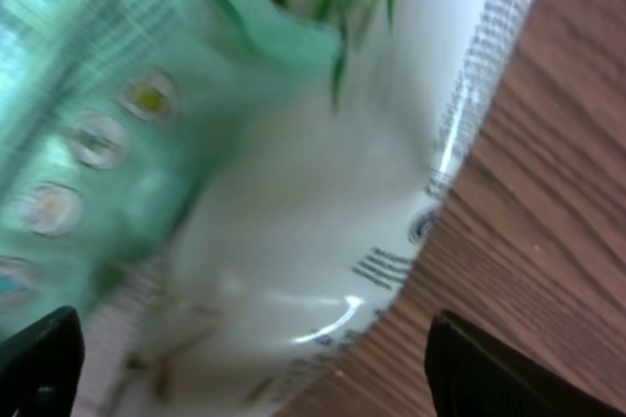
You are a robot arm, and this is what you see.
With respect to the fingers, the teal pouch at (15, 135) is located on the left.
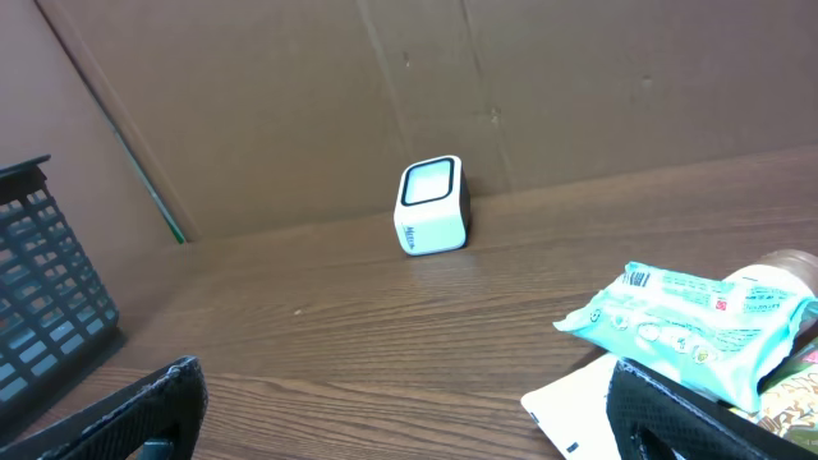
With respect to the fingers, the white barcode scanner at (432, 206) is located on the right.
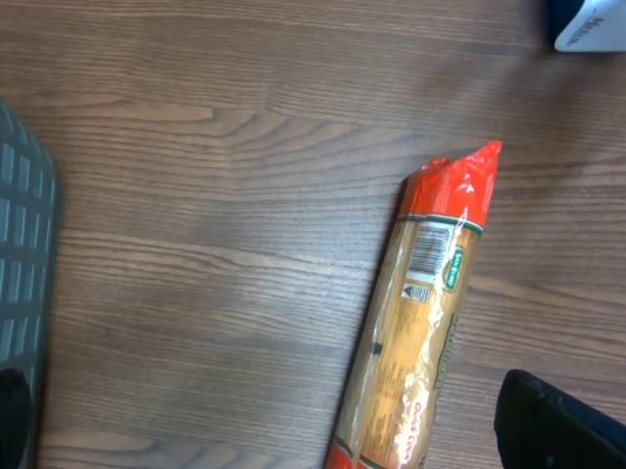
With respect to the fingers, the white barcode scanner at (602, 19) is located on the right.
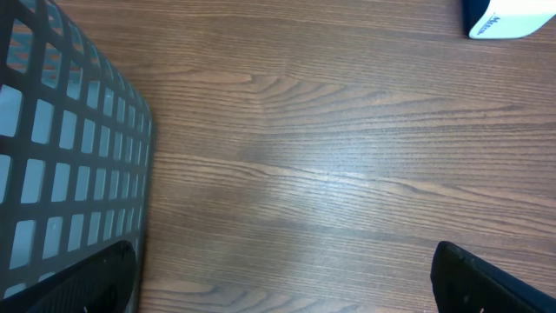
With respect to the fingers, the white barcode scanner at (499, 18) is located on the right.
